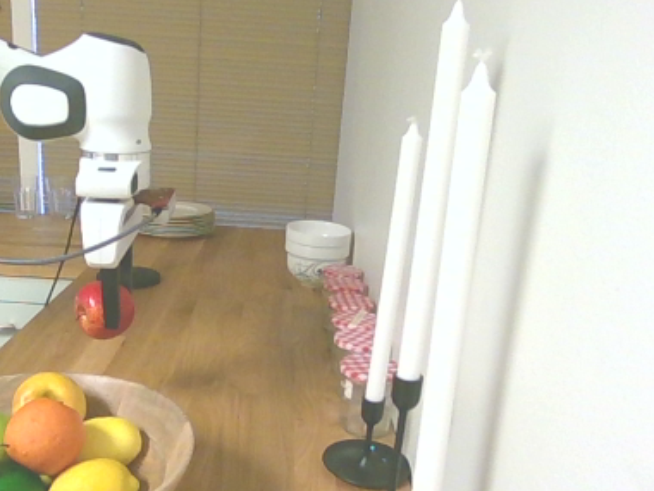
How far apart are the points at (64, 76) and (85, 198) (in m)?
0.14
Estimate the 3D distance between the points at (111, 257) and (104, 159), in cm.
11.8
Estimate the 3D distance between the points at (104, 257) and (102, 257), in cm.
0.2
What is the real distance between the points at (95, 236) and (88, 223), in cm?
1.7
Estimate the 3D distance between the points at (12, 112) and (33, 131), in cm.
3.0
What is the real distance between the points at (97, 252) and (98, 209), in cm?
4.9
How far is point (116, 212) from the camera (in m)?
0.76
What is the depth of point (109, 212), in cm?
76.1
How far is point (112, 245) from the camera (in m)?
0.77
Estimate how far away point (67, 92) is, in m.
0.76
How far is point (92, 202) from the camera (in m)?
0.77
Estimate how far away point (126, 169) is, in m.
0.78
